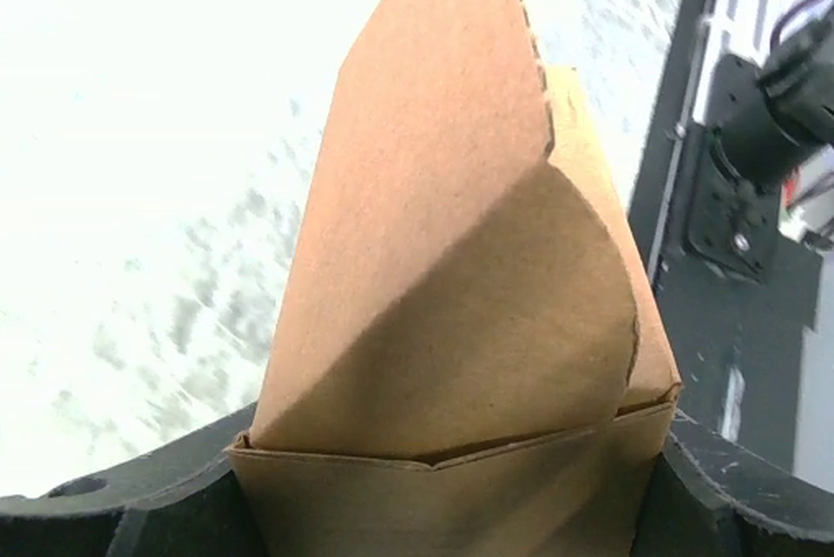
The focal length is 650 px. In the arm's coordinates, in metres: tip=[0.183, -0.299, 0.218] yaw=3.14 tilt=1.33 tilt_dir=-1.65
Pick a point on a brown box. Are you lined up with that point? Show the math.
Brown box: at (445, 457)
Going straight down, the gripper lands at: (378, 498)
Gap right in the image ≈ -0.017 m (measured parallel to the ground, though from here the point appears right of the landing spot)
Gap up in the image ≈ -0.030 m (measured parallel to the ground, though from here the point appears above the landing spot)
Image right, in the arm's axes = (cos(yaw), sin(yaw)) = (cos(3.14), sin(3.14)) = (-1.000, 0.002)
Image up, in the arm's axes = (-sin(yaw), cos(yaw)) = (-0.002, -1.000)
Move = gap right × image right + gap up × image up = -0.017 × (-1.000, 0.002) + (-0.030) × (-0.002, -1.000) = (0.017, 0.030) m
New position = tip + move = (0.183, -0.299) + (0.017, 0.030) = (0.200, -0.269) m
Distance to move = √(0.017² + 0.030²) = 0.034 m
Lined up (within 0.02 m)? 0.034 ≥ 0.02, so no
